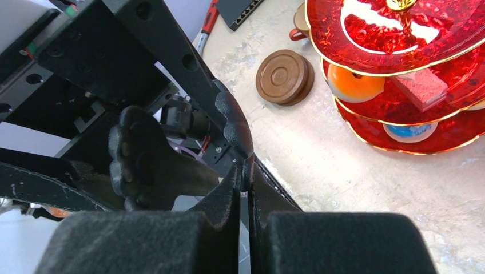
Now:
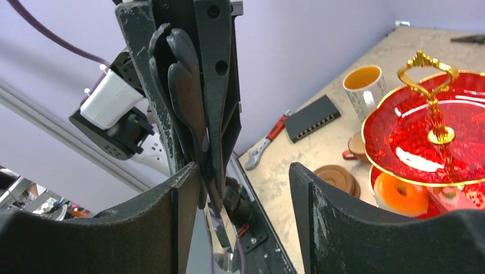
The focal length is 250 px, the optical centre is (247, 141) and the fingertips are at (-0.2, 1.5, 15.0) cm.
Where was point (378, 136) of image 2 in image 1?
[326, 13]
